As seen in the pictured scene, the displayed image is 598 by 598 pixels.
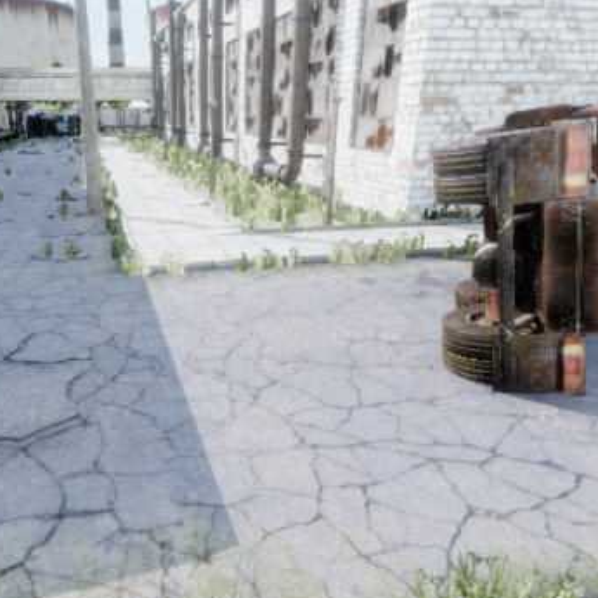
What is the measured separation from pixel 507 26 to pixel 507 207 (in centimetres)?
1219

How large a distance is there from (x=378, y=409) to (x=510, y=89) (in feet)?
43.6

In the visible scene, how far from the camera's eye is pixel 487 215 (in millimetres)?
6804

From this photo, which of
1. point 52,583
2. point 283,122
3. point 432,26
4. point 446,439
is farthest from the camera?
point 283,122

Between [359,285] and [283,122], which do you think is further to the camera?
[283,122]

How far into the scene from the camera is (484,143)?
6231 millimetres

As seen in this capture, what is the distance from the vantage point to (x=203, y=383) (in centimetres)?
642

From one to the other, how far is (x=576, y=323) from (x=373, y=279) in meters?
4.88

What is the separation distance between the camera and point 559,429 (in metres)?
6.09

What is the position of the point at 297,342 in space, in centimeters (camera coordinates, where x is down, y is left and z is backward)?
(61, 9, -782)

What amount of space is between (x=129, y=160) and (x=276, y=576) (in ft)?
120

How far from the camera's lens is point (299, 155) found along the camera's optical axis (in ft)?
70.0

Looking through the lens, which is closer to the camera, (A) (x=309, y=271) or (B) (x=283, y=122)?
(A) (x=309, y=271)

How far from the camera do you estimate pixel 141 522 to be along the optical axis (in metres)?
4.13

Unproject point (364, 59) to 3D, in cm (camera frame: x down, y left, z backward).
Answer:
(-795, -198, -1956)

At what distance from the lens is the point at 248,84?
3077 centimetres

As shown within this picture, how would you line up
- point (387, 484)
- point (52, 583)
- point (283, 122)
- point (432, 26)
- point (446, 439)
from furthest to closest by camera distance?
point (283, 122) > point (432, 26) > point (446, 439) > point (387, 484) > point (52, 583)

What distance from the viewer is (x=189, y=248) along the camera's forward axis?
42.2 feet

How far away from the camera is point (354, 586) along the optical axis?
3.81m

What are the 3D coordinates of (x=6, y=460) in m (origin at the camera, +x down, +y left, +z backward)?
(1.49, 2.71, -4.67)

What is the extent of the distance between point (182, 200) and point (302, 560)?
57.5 feet

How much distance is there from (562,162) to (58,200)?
57.6ft

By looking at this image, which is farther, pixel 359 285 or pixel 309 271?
pixel 309 271
